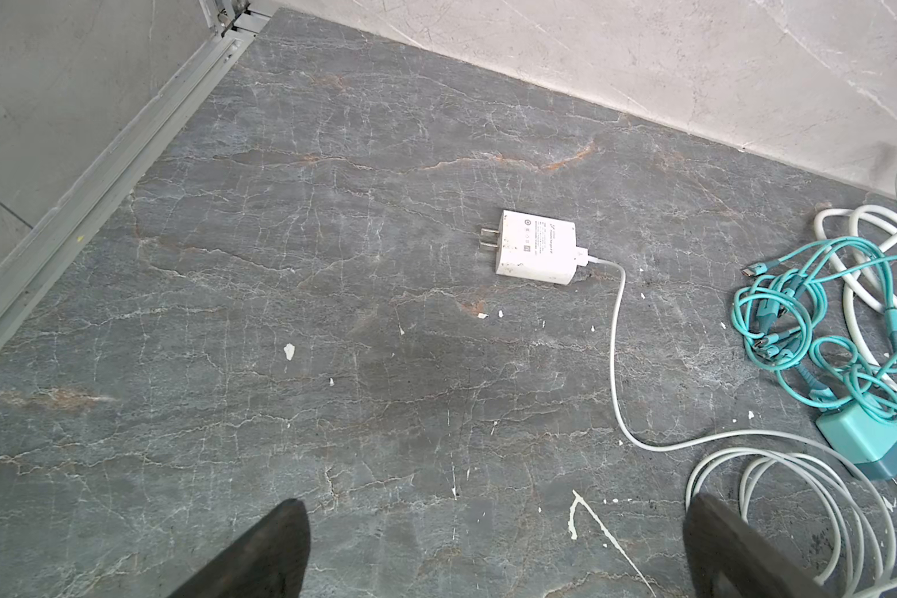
Given the gripper's current pointing direction, how far ahead of the fingertips is the white charger, in inches? No need to be exact.
=> 8 in.
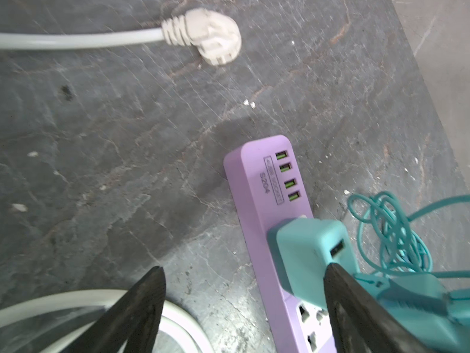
Given the gripper's current pointing direction, how far ahead of the fingertips is the purple power strip at (264, 193), in inches? No need to be exact.
=> 2 in.
